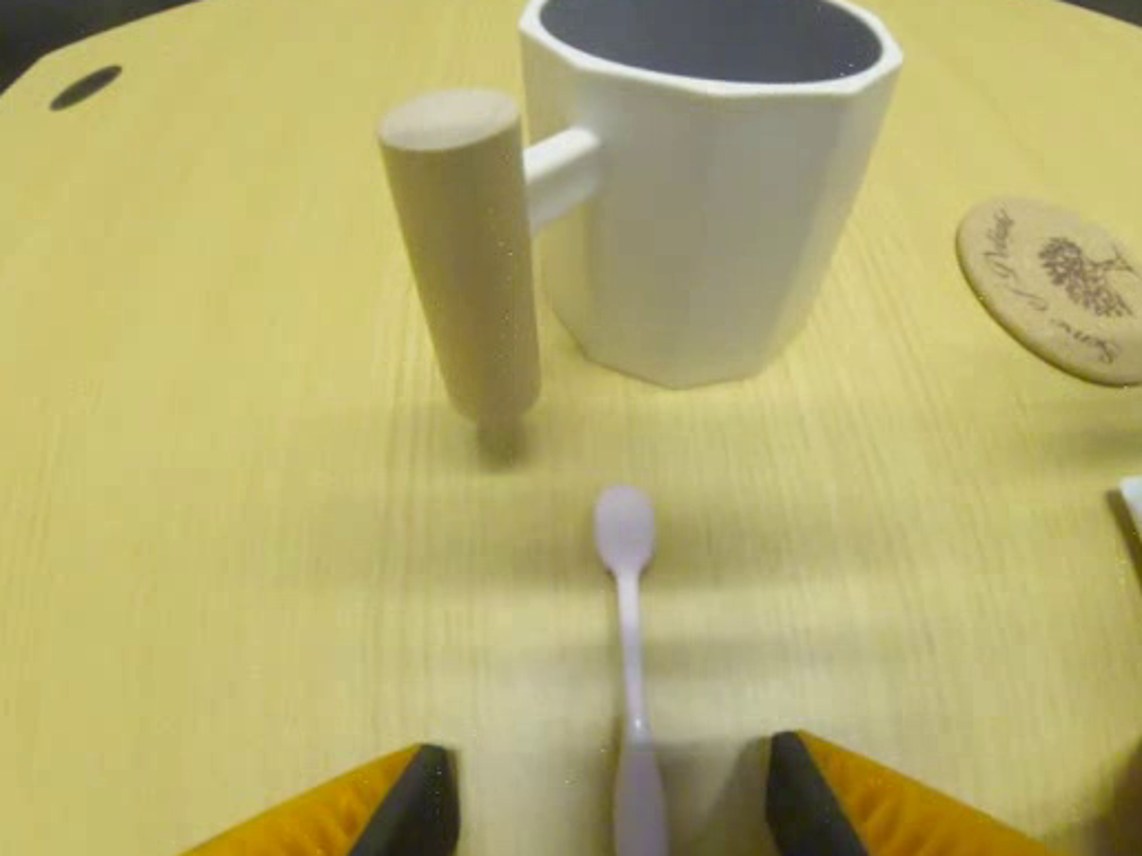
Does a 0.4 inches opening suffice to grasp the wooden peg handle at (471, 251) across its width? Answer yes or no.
No.
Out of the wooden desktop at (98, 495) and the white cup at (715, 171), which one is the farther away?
The wooden desktop.
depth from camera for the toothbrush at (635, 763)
0.151 metres.
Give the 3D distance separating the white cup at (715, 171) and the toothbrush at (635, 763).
0.147 metres.
